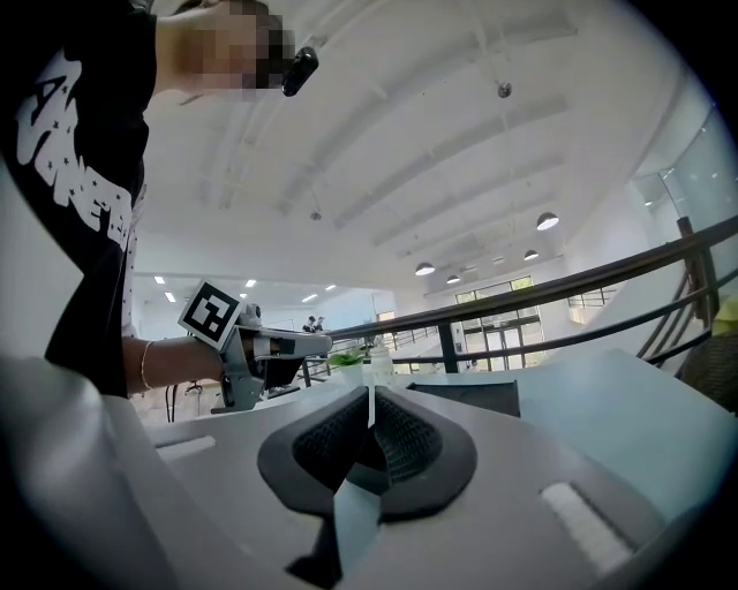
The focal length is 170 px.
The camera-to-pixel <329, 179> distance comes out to 9.2 feet.
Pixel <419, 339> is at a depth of 17.6 feet.
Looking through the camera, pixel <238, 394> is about 0.5 feet away.
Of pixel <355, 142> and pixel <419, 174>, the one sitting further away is pixel <419, 174>.
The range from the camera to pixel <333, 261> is 13.8 feet.
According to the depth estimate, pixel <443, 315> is 2.5 feet from the camera.
